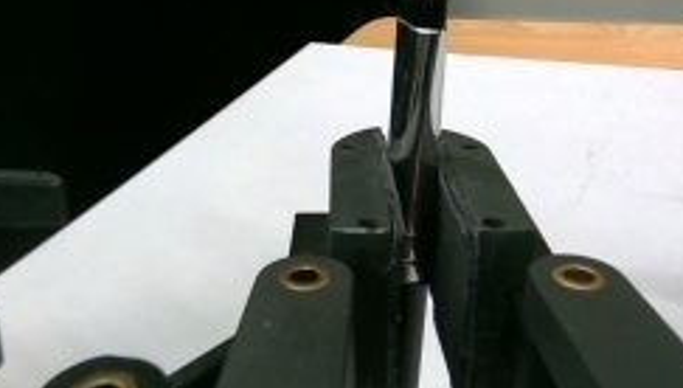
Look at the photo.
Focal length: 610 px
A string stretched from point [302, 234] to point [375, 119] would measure 39.5 cm.
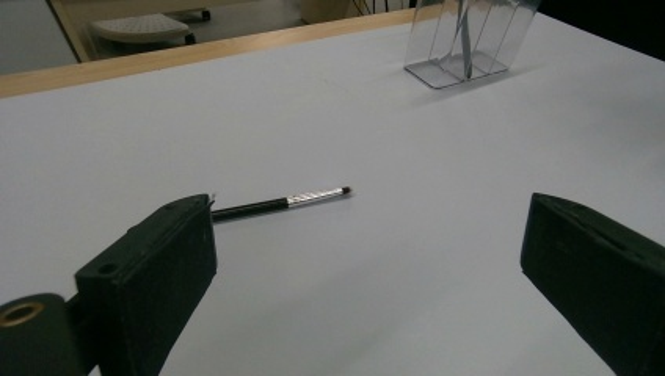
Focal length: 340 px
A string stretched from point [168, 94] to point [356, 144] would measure 19.4 cm.
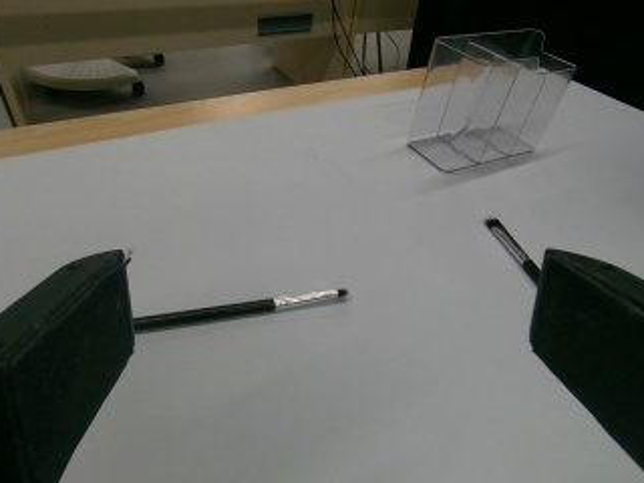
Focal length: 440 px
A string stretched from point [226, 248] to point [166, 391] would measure 11.1 cm.
